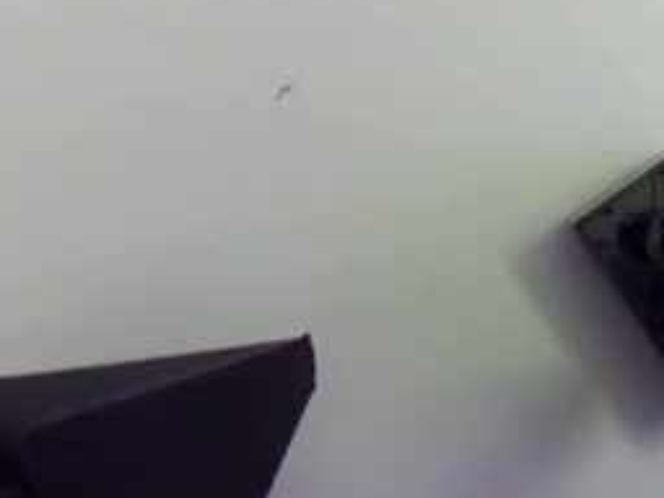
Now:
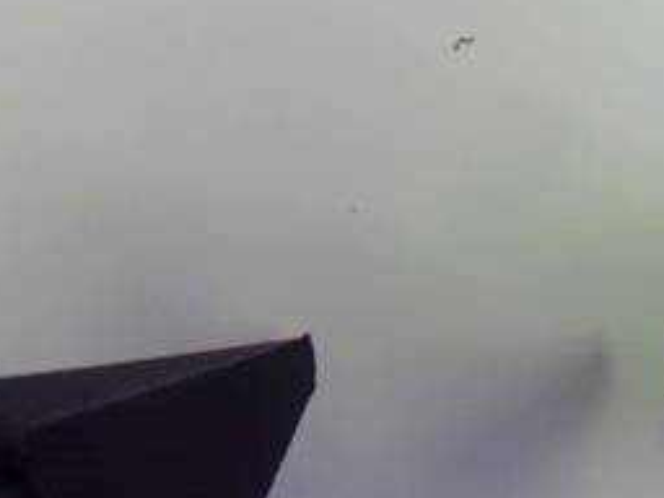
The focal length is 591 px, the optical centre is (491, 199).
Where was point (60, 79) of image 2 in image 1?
out of view
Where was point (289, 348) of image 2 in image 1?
on the gripper
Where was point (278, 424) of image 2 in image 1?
on the gripper
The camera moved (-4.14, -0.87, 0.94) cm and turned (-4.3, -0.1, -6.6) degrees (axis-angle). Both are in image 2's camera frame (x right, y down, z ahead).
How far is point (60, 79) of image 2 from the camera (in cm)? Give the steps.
Same point in image 1: out of view, so can't triangulate
Depth ≈ 13.4 cm
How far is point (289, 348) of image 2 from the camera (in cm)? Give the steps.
Same point in image 1: it moves with the camera, so can't triangulate
Depth ≈ 10.1 cm
